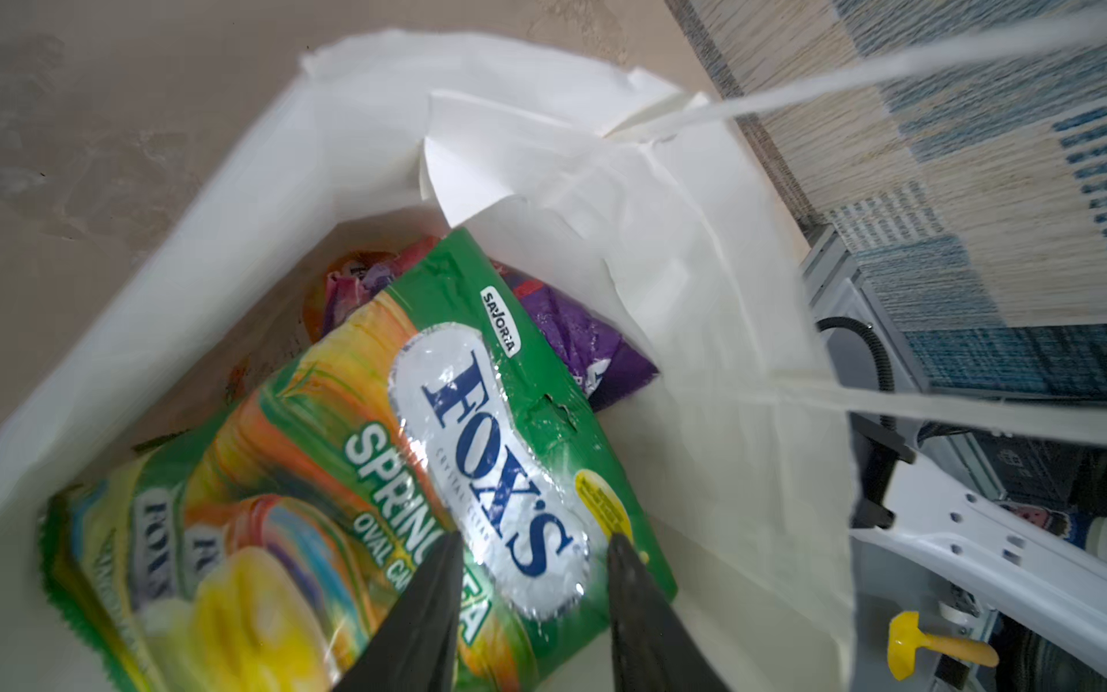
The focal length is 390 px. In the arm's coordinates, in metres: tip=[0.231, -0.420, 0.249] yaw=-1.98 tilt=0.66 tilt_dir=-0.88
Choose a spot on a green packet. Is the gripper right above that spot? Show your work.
Green packet: at (228, 565)
Where the gripper would land: (502, 525)
Offset right in the picture: about -0.071 m
Offset up in the picture: about -0.005 m
Picture right, in the arm's axes = (cos(yaw), sin(yaw)) = (cos(-1.98), sin(-1.98)) = (-0.398, -0.917)
Picture up, in the arm's axes = (-sin(yaw), cos(yaw)) = (0.917, -0.398)
Move = offset right * picture right + offset up * picture up = -0.071 * (-0.398, -0.917) + (-0.005) * (0.917, -0.398) = (0.024, 0.067) m
Target = tip + move = (0.231, -0.420) + (0.024, 0.067) = (0.255, -0.353) m
Length of the move = sqrt(0.024^2 + 0.067^2) = 0.071 m
Lined up (within 0.02 m)? 0.071 >= 0.02, so no
